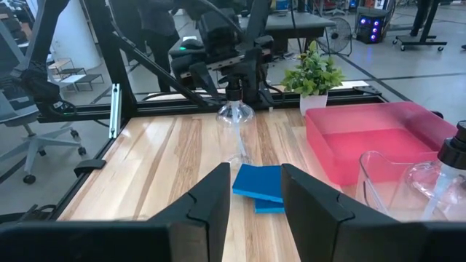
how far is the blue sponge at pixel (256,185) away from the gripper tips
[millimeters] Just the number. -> 313
